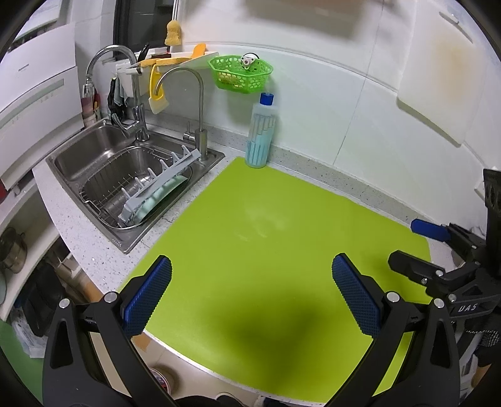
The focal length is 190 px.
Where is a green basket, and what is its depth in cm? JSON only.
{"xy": [230, 77], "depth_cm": 36.5}
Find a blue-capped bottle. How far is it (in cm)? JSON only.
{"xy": [263, 119], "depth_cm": 43.9}
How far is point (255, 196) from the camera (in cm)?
46.5
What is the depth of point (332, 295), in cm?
31.0
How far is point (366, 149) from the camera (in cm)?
42.7
